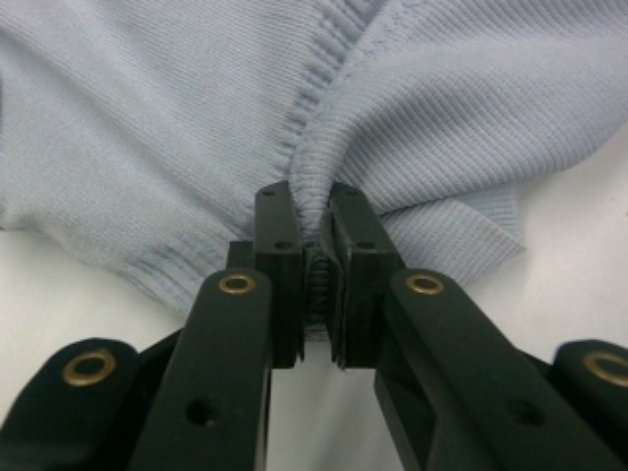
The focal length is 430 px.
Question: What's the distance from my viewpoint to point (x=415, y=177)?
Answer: About 10.3 centimetres from the camera.

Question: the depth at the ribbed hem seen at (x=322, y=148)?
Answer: It's about 10.4 centimetres away.

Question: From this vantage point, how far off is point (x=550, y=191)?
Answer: I'd estimate 11.1 centimetres.

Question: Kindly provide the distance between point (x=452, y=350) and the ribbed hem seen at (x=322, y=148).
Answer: Close to 5.9 centimetres.

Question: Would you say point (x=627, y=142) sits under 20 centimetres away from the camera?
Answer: Yes.

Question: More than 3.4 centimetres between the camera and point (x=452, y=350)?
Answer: Yes.

